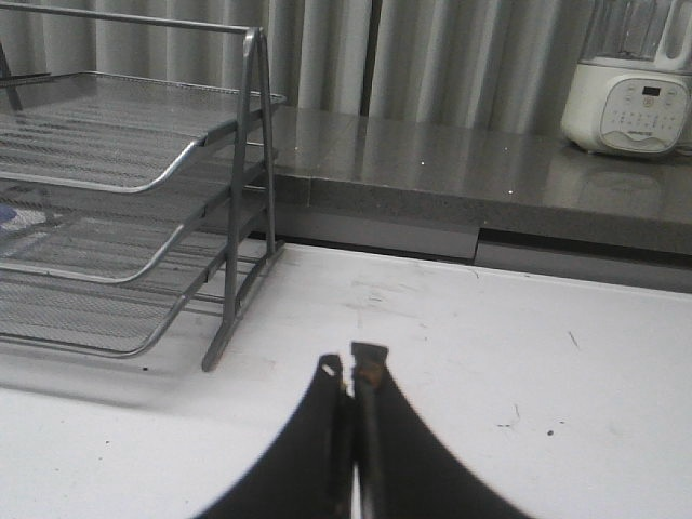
**is the rack at (107, 184) more distant from the lens than the white appliance at (636, 91)
Yes or no?**
no

**Check if the spot at (175, 242) is closer to camera than the spot at (587, 289). Yes or no?**
yes

**Straight-line distance, the white appliance at (636, 91) to the rack at (107, 184)? In inches, please.**
roughly 34.4 inches

